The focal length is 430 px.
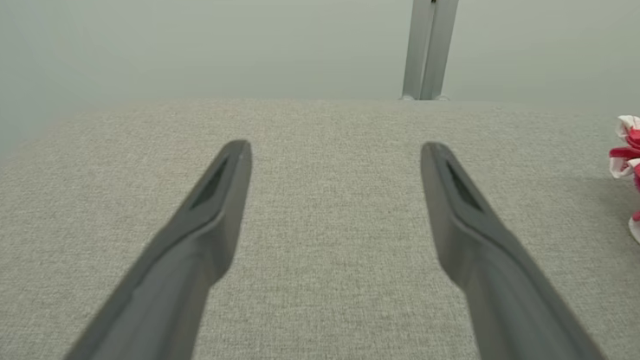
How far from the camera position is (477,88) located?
0.79m

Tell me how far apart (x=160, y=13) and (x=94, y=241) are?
537mm

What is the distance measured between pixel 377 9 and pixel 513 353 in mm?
717

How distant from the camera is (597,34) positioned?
2.397ft

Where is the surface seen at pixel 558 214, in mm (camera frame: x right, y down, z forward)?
(173, 25, 307)

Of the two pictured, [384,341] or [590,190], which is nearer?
[384,341]

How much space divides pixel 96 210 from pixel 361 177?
0.656 feet

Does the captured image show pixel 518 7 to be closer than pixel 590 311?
No

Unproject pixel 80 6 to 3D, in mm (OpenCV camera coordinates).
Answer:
(-407, -295, 684)

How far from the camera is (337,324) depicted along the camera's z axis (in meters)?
0.24

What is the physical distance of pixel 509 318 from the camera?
0.07 meters

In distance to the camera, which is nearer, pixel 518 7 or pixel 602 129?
pixel 602 129

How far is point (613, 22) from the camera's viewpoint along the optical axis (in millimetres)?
718

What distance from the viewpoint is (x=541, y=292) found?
6.8 cm

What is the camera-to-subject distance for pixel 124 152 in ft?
1.24

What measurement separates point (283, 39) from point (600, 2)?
0.56 meters

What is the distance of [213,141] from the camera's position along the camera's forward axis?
388 mm

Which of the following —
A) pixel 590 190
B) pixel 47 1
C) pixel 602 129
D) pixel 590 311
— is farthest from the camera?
pixel 47 1

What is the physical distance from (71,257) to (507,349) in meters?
0.28

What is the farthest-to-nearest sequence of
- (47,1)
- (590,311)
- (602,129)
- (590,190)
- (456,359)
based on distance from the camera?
1. (47,1)
2. (602,129)
3. (590,190)
4. (590,311)
5. (456,359)

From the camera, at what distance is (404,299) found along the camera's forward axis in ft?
0.82

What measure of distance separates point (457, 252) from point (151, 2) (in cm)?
74.7

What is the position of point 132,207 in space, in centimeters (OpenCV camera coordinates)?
(-13.7, 1.9, 31.3)
